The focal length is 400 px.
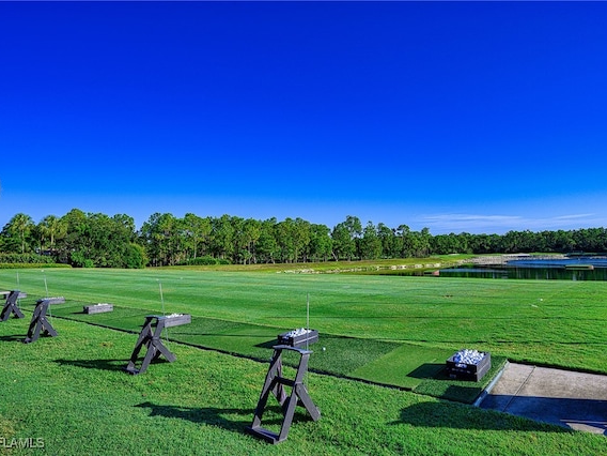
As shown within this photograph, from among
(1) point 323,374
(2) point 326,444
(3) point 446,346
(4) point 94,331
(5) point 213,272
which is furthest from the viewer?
(5) point 213,272

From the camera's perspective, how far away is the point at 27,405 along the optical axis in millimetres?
5982

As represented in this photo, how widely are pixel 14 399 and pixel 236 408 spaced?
346 centimetres

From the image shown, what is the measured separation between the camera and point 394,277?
29.3 m

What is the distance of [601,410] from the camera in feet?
17.6

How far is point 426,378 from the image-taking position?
6.70 metres

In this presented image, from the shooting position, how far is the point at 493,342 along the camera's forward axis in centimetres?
930

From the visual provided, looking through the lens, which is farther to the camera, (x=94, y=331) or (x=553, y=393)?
(x=94, y=331)

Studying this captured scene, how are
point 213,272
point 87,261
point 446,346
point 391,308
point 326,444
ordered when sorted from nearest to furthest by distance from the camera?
1. point 326,444
2. point 446,346
3. point 391,308
4. point 213,272
5. point 87,261

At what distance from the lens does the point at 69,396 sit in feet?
20.8

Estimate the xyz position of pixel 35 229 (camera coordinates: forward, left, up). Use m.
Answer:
(79.61, 52.01, -0.35)

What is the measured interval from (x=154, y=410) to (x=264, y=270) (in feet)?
196

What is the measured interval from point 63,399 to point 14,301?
9258mm

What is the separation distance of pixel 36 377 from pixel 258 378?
4.01m

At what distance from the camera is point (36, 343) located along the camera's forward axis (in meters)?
9.98

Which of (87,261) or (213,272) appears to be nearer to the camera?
(213,272)

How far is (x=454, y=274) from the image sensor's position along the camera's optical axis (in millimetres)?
51099

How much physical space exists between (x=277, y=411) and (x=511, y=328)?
7.77 m

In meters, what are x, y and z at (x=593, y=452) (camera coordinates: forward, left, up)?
(4.27, -3.14, -2.42)

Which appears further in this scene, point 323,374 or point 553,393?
point 323,374

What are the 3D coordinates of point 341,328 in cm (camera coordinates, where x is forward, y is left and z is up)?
(1131, -108, -282)

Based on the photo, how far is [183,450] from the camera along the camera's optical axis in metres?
4.62

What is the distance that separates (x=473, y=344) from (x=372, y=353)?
2.68 meters
